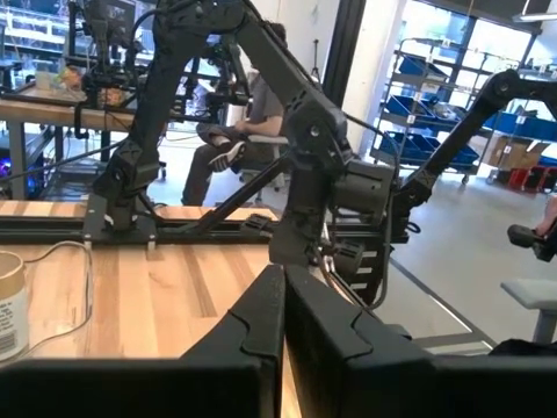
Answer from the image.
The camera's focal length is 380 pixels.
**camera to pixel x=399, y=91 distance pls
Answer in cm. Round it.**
About 465 cm

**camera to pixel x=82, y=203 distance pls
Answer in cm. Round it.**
About 77 cm

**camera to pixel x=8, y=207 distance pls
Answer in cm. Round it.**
About 70 cm

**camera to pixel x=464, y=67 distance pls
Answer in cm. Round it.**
About 482 cm

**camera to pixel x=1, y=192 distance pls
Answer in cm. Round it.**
About 199 cm

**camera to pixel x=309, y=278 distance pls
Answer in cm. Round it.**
About 10 cm

